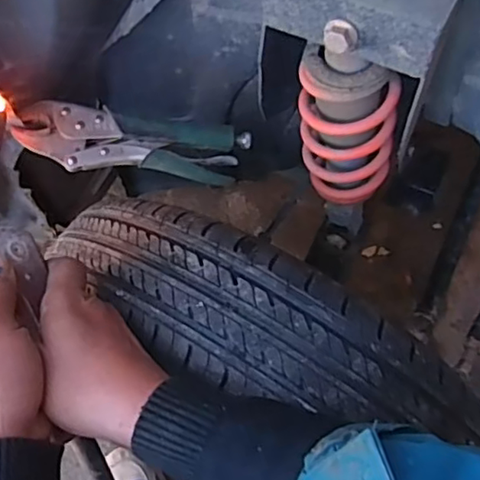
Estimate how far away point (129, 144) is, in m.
0.55
